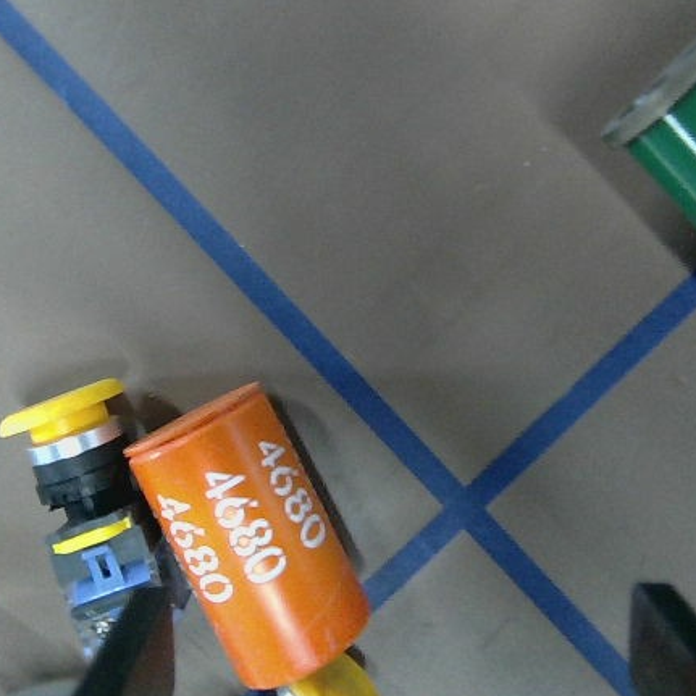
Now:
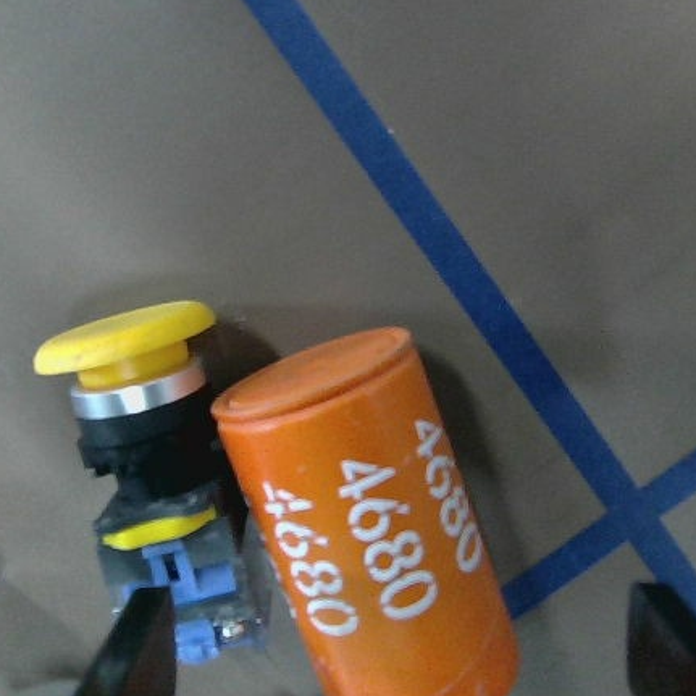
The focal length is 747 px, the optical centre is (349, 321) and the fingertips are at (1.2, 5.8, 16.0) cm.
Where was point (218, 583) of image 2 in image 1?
[138, 576]
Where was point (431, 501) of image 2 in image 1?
[276, 497]
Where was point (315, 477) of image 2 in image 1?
[190, 486]
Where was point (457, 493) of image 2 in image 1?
[300, 493]
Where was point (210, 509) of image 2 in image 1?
[126, 520]
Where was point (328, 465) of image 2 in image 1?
[197, 477]
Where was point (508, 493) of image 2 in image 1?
[367, 499]
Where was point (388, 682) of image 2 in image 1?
[261, 631]
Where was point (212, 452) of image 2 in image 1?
[131, 484]
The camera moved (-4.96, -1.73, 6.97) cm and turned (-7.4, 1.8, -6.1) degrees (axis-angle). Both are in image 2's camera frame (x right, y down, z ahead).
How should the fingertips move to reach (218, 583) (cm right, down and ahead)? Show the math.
Same point in image 1: (138, 576)
Lens distortion: small
With the camera's turn undone = (138, 576) rotated by (7.4, -1.8, 6.1) degrees = (99, 450)
Parallax in y = 450 - 583 = -133 px
Pixels from centre = 450 - 321 = 129 px
Depth = (focal length * move down - pixels from centre * move ahead) / parallax = (747 * (-1.73) - 129 * 6.97) / (-133) = (-1292.31 - 899.13) / (-133) = -2191.44 / (-133) = 16.5 cm
Right of the camera = (x - centre x) * depth / focal length = (218 - 349) * 16.5 / 747 = -2.9 cm
Down from the camera = (y - centre y) * depth / focal length = (583 - 321) * 16.5 / 747 = 5.8 cm
Offset = (right, down, depth) - fingertips = (-2.9, 5.8, 16.5) - (1.2, 5.8, 16.0) = (-4.1, 0.0, 0.5) cm
Is that point where the fingertips would close? maybe
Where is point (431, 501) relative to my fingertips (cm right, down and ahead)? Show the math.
Same point in image 1: (276, 497)
Lens distortion: small
With the camera's turn undone = (276, 497) rotated by (7.4, -1.8, 6.1) degrees = (241, 389)
Parallax in x = 241 - 431 = -190 px
Pixels from centre = 241 - 349 = -108 px
Depth = (focal length * move right - pixels from centre * move ahead) / parallax = (747 * (-4.96) - (-108) * 6.97) / (-190) = (-3705.12 - (-752.76)) / (-190) = -2952.36 / (-190) = 15.5 cm
Right of the camera = (x - centre x) * depth / focal length = (431 - 349) * 15.5 / 747 = 1.7 cm
Down from the camera = (y - centre y) * depth / focal length = (501 - 321) * 15.5 / 747 = 3.7 cm
Offset = (right, down, depth) - fingertips = (1.7, 3.7, 15.5) - (1.2, 5.8, 16.0) = (0.5, -2.1, -0.5) cm
Is that point where the fingertips would close? no
